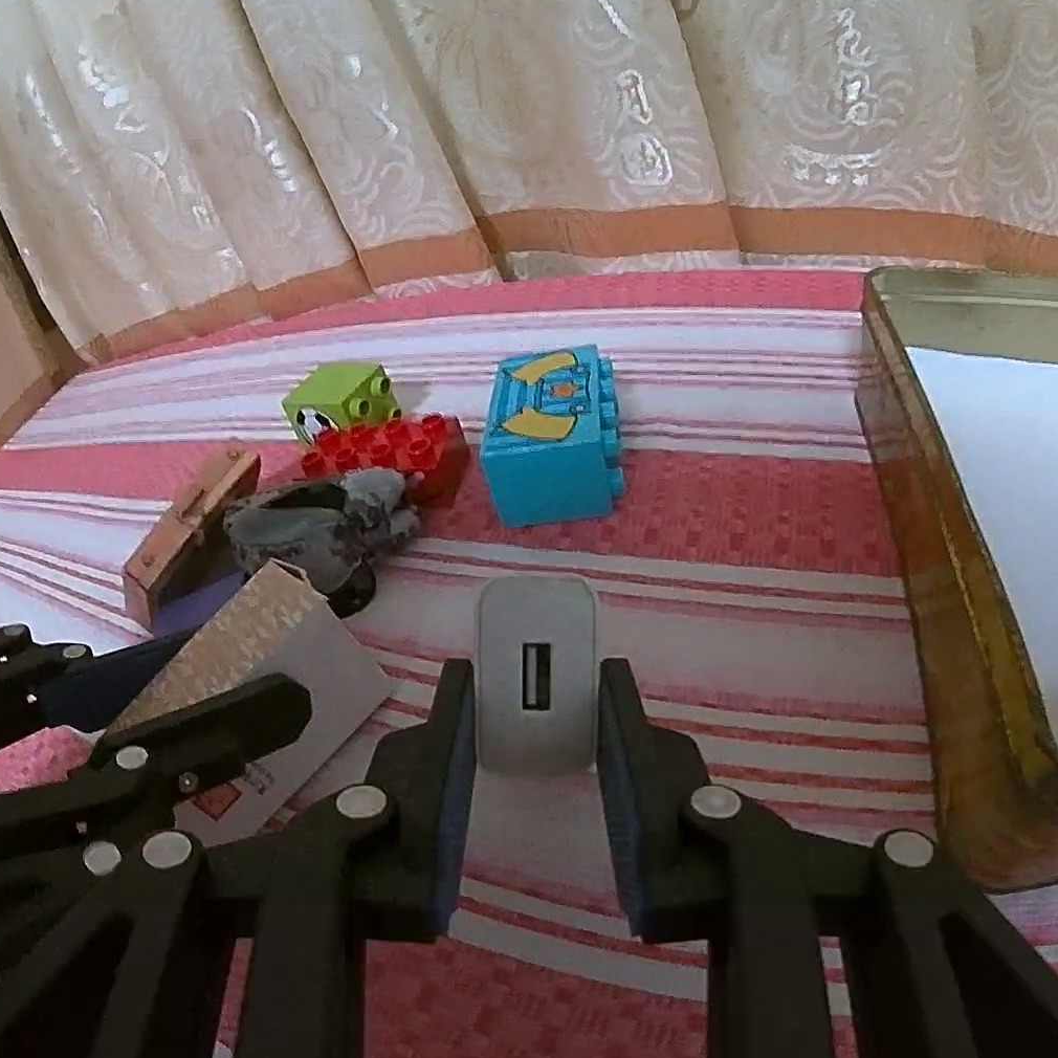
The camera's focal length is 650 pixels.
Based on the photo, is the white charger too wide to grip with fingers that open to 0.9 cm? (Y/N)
Y
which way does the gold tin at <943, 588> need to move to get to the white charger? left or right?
Left
